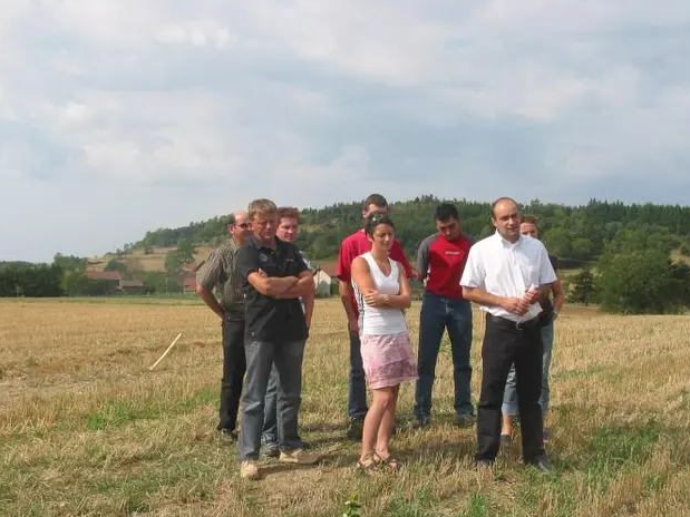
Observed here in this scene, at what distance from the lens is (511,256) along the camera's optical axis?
5296 millimetres

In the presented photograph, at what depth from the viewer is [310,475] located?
5018mm

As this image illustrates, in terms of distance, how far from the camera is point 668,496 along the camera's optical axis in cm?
428

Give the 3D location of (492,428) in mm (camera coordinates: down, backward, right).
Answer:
(1245, -5199, 1075)

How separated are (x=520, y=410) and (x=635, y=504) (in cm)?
126

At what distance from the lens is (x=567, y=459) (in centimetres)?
529

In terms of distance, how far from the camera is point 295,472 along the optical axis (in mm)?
5119

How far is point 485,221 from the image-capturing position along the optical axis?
70.8 m

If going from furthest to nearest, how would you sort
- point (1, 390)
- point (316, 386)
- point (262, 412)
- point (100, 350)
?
1. point (100, 350)
2. point (1, 390)
3. point (316, 386)
4. point (262, 412)

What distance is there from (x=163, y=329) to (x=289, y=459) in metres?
20.0

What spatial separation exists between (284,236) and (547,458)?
274 cm

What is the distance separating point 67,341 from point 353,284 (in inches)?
661

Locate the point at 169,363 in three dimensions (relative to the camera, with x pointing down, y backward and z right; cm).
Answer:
(218, -1443, -362)

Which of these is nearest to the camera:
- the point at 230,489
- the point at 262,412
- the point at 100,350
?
the point at 230,489

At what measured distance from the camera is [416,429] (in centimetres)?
637

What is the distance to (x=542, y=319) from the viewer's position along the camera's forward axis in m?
5.38

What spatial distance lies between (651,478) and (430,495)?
1.46 meters

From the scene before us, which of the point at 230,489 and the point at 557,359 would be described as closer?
the point at 230,489

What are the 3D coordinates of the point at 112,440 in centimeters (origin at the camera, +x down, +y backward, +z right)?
(154, -589, -197)

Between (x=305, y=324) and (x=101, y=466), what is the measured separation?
1858 mm

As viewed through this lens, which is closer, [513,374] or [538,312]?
[538,312]

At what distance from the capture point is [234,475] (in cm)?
490
